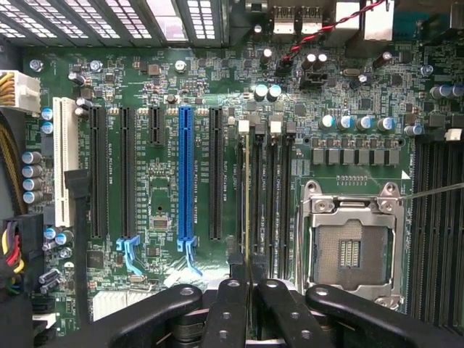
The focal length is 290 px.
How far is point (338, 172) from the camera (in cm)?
20.1
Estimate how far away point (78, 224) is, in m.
0.194
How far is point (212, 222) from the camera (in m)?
0.200
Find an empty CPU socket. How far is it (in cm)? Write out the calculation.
Position in the image: (349, 249)
Edges: (308, 242), (402, 246)
Size in pixels = √((402 - 308)² + (246 - 242)²) = 94 px
True size ≈ 6.8 cm
Distance = focal length × true size / size in pixels = 290 × 6.8 / 94 = 21.0 cm
